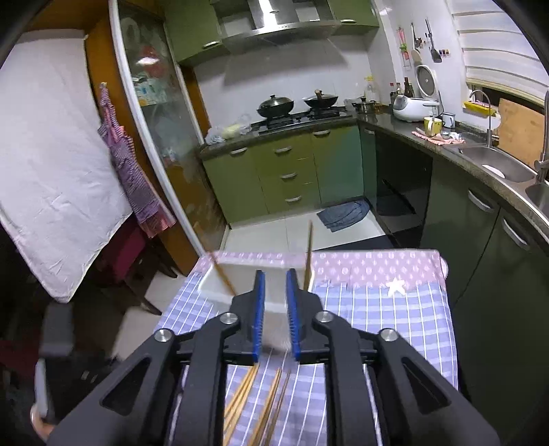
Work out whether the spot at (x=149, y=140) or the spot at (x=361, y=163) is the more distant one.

The spot at (x=361, y=163), by depth.

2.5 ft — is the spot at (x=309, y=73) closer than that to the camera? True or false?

False

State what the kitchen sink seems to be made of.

The sink seems to be made of stainless steel.

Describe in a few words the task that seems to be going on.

Handling sticks around a white rack

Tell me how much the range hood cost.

Can't tell from the photo

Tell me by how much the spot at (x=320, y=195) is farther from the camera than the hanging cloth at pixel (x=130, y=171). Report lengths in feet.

Around 2.7 ft deeper.

